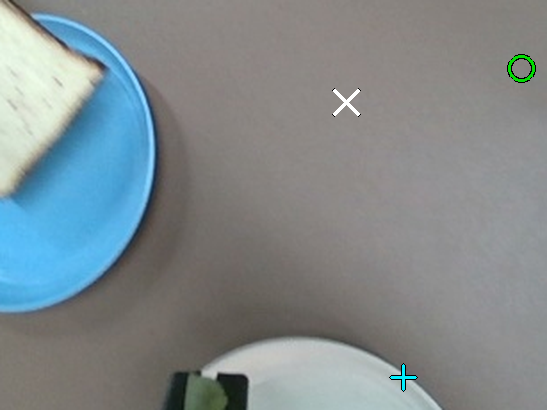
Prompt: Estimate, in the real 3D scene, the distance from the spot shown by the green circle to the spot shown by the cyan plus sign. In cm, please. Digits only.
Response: 19.4

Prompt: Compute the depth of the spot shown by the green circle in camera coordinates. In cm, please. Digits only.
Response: 41.2

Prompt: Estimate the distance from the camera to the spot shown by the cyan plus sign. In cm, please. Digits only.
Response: 38.9

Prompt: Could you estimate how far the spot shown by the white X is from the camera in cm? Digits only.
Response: 43.2

